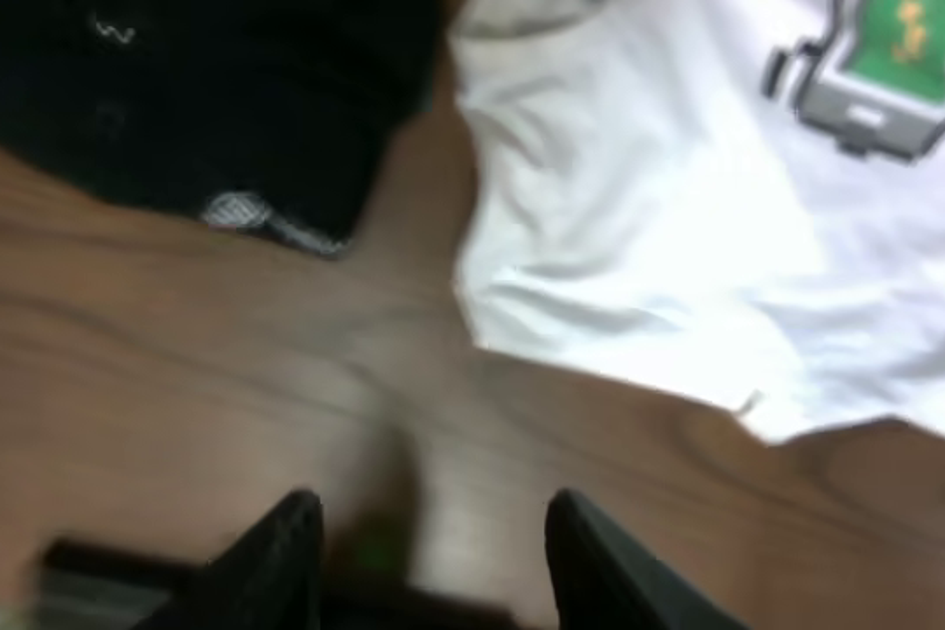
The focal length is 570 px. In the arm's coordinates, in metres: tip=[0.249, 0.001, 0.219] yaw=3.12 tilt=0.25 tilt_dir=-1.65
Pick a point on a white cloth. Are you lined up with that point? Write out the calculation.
White cloth: pixel (725, 265)
Going straight down, the gripper lands at: (429, 292)
Gap right in the picture ≈ 0.164 m
Gap up in the picture ≈ 0.019 m
Picture right, in the arm's axes = (cos(yaw), sin(yaw)) = (cos(3.12), sin(3.12)) = (-1.000, 0.022)
Picture up, in the arm's axes = (-sin(yaw), cos(yaw)) = (-0.022, -1.000)
Move = gap right * picture right + gap up * picture up = 0.164 * (-1.000, 0.022) + 0.019 * (-0.022, -1.000) = (-0.164, -0.015) m
New position = tip + move = (0.249, 0.001) + (-0.164, -0.015) = (0.085, -0.014) m
Distance to move = sqrt((-0.164)^2 + (-0.015)^2) = 0.165 m
Lined up (within 0.02 m)? 0.165 >= 0.02, so no
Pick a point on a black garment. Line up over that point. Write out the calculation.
Black garment: pixel (212, 111)
Going straight down, the gripper lands at: (429, 292)
Gap right in the picture ≈ -0.095 m
Gap up in the picture ≈ 0.088 m
Picture right, in the arm's axes = (cos(yaw), sin(yaw)) = (cos(3.12), sin(3.12)) = (-1.000, 0.022)
Picture up, in the arm's axes = (-sin(yaw), cos(yaw)) = (-0.022, -1.000)
Move = gap right * picture right + gap up * picture up = -0.095 * (-1.000, 0.022) + 0.088 * (-0.022, -1.000) = (0.093, -0.090) m
New position = tip + move = (0.249, 0.001) + (0.093, -0.090) = (0.342, -0.089) m
Distance to move = sqrt(0.093^2 + (-0.090)^2) = 0.129 m
Already lined up (within 0.02 m)? 0.129 >= 0.02, so no
